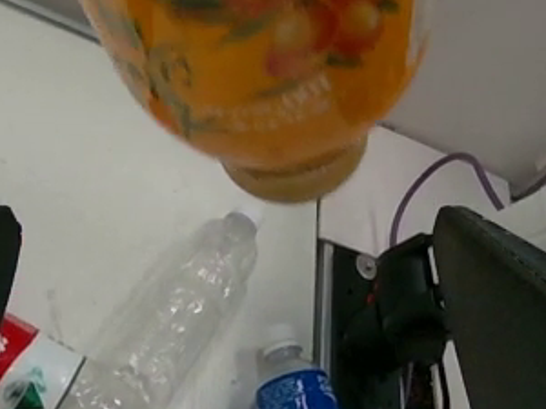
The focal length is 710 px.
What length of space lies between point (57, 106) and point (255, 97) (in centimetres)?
58.5

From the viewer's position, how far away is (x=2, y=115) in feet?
2.039

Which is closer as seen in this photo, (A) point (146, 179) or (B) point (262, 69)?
(B) point (262, 69)

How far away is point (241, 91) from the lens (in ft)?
0.360

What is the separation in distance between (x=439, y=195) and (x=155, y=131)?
353mm

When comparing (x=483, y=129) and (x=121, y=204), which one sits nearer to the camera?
(x=121, y=204)

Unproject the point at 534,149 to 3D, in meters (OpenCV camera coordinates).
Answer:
(0.327, -0.069, 0.892)

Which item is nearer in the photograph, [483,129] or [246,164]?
[246,164]

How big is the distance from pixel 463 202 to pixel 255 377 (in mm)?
379

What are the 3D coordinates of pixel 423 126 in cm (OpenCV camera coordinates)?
(18.3, -9.6, 86.8)

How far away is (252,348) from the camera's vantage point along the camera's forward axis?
626mm

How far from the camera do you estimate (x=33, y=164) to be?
0.612 m

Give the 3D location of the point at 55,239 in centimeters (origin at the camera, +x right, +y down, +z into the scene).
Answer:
(-17.9, 2.8, 58.7)

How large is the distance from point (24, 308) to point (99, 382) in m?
0.096

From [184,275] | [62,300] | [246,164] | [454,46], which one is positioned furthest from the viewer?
[454,46]

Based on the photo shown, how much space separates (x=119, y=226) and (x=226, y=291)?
11.1 cm

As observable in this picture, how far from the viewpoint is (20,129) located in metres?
0.623

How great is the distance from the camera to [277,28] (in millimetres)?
97

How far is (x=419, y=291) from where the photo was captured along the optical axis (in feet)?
1.853

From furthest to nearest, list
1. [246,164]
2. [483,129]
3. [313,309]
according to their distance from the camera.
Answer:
[483,129] → [313,309] → [246,164]

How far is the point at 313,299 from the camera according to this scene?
2.251ft

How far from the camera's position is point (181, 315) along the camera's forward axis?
60.6 cm

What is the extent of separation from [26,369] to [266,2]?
1.388ft
